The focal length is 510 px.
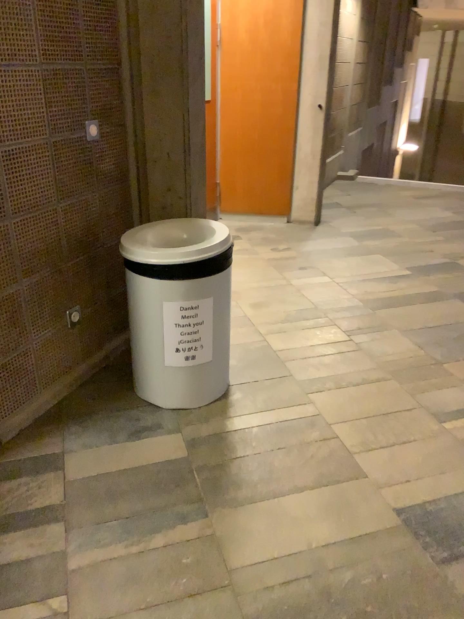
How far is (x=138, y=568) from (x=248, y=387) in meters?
1.01

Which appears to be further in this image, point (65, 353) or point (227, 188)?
point (227, 188)

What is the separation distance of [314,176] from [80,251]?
2.83m

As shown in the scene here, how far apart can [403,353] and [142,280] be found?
1443 millimetres

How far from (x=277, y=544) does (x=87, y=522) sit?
0.61 meters

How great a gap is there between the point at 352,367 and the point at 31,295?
1514 millimetres

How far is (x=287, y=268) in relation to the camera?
3744 millimetres

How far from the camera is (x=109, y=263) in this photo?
2447mm

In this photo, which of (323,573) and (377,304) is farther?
(377,304)

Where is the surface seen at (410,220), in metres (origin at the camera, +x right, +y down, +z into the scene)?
(1.73, -0.80, 4.96)

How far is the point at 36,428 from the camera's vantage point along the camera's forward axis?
6.82 feet

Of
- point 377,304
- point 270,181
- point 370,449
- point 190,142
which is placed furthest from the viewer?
point 270,181

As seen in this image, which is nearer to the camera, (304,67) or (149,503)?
(149,503)

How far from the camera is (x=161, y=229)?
2232 mm

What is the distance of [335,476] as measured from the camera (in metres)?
1.87

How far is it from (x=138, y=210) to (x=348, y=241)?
226 centimetres

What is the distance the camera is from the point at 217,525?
166cm

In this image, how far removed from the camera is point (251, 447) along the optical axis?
200 cm

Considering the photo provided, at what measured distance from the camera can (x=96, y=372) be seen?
245 cm

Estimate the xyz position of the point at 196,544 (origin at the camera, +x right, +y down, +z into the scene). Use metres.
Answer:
(-0.11, 0.75, 1.59)

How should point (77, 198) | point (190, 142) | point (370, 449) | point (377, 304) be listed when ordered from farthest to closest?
point (377, 304) → point (190, 142) → point (77, 198) → point (370, 449)

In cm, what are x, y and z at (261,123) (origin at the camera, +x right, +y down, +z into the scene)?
(26, -157, 450)

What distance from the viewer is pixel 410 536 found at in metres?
1.63
